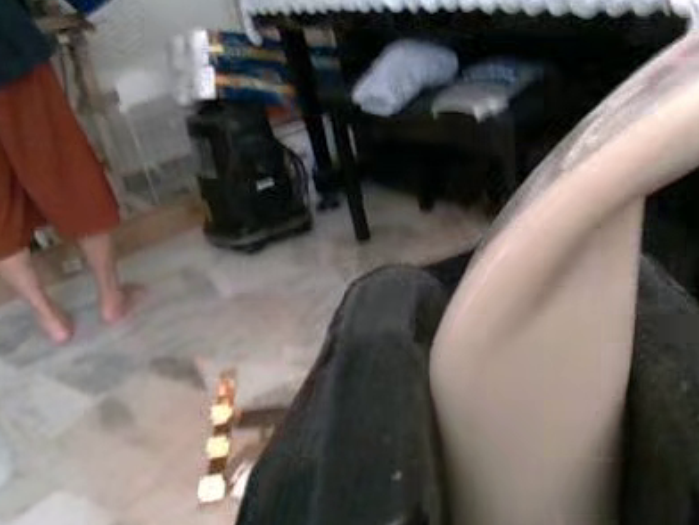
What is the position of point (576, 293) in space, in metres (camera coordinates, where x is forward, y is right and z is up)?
(0.059, 0.019, -0.003)

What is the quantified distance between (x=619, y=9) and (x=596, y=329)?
4.118ft

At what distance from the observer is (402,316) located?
7.3 centimetres

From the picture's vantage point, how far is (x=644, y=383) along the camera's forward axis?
0.215ft

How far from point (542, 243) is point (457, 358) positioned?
0.044ft

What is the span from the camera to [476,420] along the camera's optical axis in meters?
0.064

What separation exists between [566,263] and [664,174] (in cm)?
1.2

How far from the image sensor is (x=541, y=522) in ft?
0.224

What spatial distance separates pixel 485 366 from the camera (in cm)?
6.2

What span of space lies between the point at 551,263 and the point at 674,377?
0.060 ft

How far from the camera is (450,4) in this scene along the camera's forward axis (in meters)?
1.467

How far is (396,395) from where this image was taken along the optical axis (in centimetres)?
6.3

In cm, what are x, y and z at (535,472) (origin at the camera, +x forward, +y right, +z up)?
(6.6, 1.7, -2.0)

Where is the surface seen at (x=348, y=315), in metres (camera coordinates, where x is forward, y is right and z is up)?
(0.079, 0.000, -0.006)

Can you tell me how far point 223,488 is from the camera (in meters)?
1.180

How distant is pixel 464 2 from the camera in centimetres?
143.4
